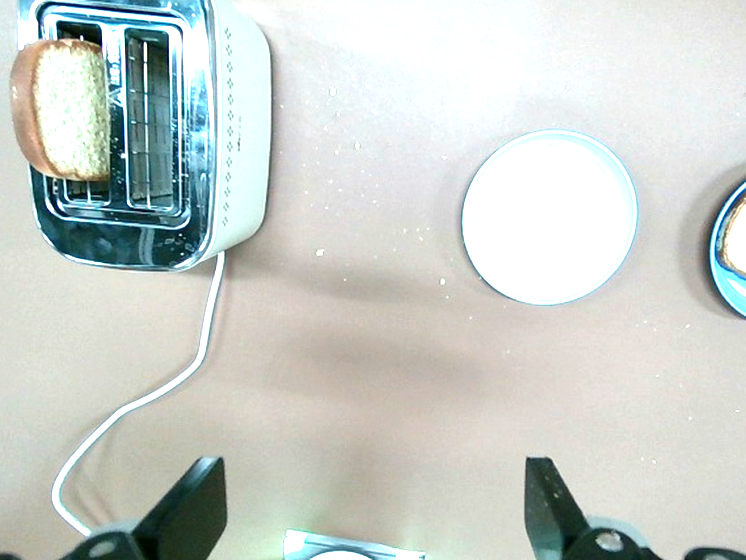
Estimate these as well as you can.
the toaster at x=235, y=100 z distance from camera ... 44.1 cm
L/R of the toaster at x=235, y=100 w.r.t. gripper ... left
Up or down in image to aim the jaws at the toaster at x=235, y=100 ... up
